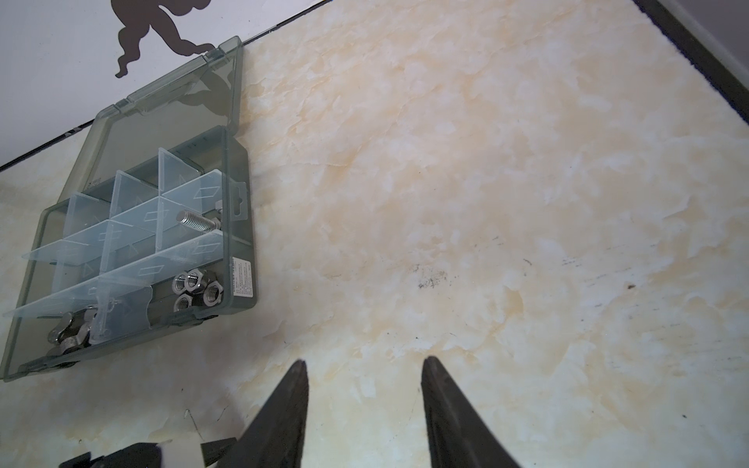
Please estimate how far the silver screw near 188,218 lies ahead of the gripper tips along its pointing axis.
A: 11 centimetres B: 6 centimetres C: 4 centimetres D: 19 centimetres
D
Sideways, where's the silver screw near 188,218 compared to the fingertips?
A: 18 centimetres left B: 18 centimetres right
A
